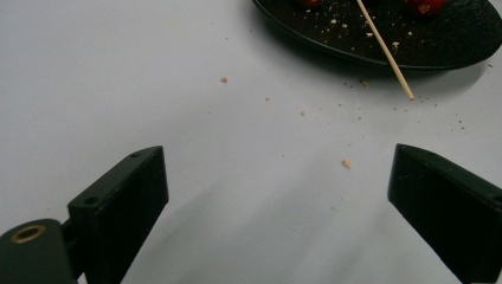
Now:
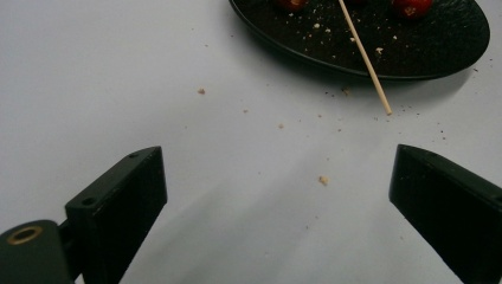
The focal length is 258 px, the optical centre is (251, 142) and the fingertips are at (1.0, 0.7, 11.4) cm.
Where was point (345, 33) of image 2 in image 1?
[361, 29]
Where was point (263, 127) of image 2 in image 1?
[285, 114]
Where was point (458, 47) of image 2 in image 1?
[473, 42]
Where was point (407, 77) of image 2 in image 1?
[426, 67]
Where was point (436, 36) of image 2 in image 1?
[450, 32]
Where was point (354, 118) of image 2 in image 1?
[373, 108]
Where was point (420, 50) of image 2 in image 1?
[436, 44]
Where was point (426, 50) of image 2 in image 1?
[442, 44]
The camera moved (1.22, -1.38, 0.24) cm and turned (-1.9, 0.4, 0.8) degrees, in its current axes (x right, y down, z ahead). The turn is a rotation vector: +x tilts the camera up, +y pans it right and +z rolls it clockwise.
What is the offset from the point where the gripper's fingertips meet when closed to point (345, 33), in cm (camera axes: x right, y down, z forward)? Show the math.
In image 1: (361, 29)
Lens distortion: small
Without the rotation = (361, 29) rotated by (1.9, -0.4, -0.8) degrees = (359, 17)
Parallax in y = 17 − 33 = -16 px
Pixels from centre = 17 − 142 = -125 px
Depth = (focal length × move down − pixels from centre × move ahead) ÷ parallax = (258 × (-1.38) − (-125) × 0.24) ÷ (-16) = (-356.04 − (-30)) ÷ (-16) = -326.04 ÷ (-16) = 20.4 cm
Right of the camera = (x − centre x) × depth ÷ focal length = (345 − 251) × 20.4 ÷ 258 = 7.4 cm
Down from the camera = (y − centre y) × depth ÷ focal length = (33 − 142) × 20.4 ÷ 258 = -8.6 cm
From the fingertips = (right, down, depth) − fingertips = (7.4, -8.6, 20.4) − (1.0, 0.7, 11.4) = (6.4, -9.3, 9.0) cm
Between the fingers? no
